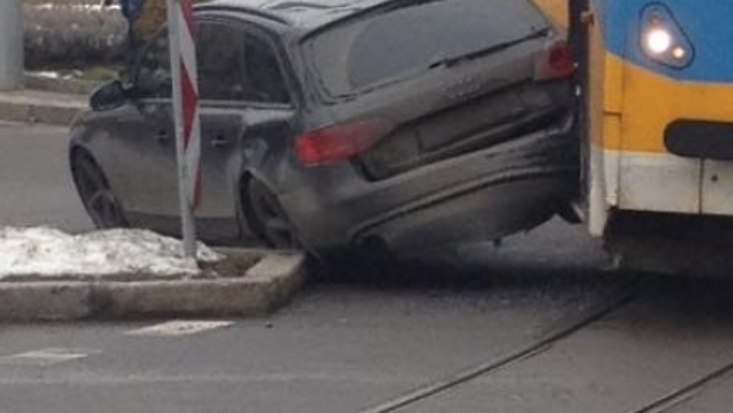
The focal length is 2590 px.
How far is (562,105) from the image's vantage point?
13065mm

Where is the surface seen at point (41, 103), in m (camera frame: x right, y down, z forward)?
(-2.88, -0.91, 22.91)

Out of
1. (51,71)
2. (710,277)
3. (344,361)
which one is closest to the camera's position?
(344,361)

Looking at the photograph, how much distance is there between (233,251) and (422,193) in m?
1.16

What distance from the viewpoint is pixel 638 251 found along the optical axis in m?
12.1

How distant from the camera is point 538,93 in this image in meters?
13.0

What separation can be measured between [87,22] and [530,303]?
48.8 feet

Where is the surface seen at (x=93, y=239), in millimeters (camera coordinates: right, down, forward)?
(-1378, 168, 13071)

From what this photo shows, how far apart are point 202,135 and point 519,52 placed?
1.81 m

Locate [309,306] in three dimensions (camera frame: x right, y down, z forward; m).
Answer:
(-0.28, 0.49, 12.59)

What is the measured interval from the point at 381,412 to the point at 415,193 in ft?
10.2

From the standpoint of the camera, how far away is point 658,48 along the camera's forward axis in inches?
444

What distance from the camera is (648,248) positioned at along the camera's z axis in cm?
1211

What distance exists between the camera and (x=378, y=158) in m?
12.7

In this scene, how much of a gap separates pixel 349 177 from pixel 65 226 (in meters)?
3.59

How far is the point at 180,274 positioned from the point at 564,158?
6.57 feet

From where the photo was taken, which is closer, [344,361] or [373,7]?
[344,361]

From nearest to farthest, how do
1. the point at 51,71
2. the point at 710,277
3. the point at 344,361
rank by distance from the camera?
the point at 344,361 → the point at 710,277 → the point at 51,71

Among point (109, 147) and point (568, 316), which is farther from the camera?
point (109, 147)

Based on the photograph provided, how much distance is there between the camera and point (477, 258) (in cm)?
1431

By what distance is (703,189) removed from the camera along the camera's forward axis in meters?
11.3

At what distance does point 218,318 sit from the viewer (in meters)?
12.2
